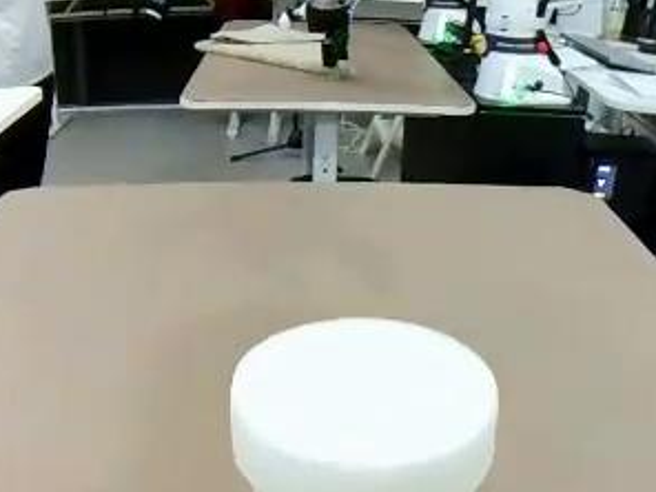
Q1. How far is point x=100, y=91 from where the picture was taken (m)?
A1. Approximately 4.617 m.

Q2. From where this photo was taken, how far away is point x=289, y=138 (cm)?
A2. Point x=289, y=138 sits about 404.5 cm away.

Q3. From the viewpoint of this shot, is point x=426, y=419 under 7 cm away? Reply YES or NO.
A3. NO

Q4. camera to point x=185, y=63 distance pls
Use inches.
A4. Maybe 179.7 in.

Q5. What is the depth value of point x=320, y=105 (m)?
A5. Looks like 1.613 m.

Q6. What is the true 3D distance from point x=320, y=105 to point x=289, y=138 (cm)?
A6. Around 245.2 cm.

